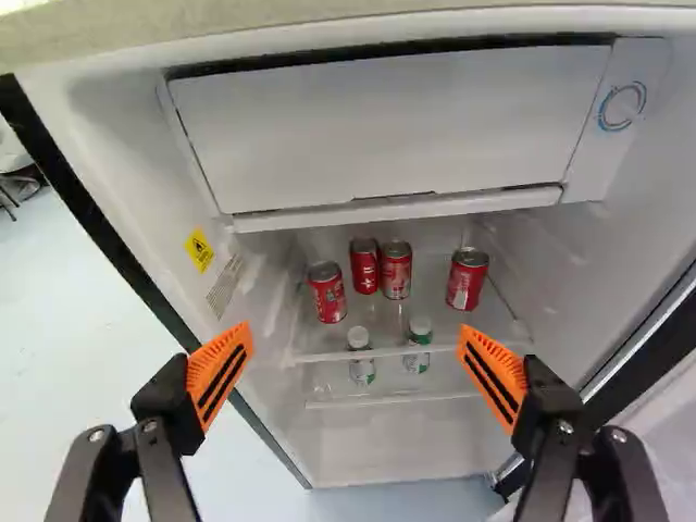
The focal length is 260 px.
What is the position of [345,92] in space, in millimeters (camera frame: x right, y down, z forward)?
(-11, -133, 192)

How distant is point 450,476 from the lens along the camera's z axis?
1.945 feet

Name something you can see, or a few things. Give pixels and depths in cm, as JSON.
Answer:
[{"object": "translucent shelf", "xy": [433, 291], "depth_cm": 55.0}]

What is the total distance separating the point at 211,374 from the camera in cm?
12.9

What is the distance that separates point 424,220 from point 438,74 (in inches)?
15.69

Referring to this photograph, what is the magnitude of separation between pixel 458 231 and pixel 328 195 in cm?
43.0

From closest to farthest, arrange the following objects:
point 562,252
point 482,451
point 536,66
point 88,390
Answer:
point 536,66, point 562,252, point 482,451, point 88,390

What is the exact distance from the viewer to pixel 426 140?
21.9cm

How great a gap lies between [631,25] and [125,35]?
22.9cm

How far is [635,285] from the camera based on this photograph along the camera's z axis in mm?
244

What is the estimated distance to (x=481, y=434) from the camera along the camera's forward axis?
2.050ft

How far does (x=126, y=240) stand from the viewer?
0.559 ft

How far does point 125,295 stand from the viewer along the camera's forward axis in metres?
1.195

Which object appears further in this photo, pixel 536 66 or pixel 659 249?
pixel 659 249

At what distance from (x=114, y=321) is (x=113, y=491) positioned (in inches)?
53.27

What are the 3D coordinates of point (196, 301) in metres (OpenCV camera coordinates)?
(-0.139, 0.026, 0.220)

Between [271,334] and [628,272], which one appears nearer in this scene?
[628,272]

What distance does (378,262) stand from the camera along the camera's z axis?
47.7 cm
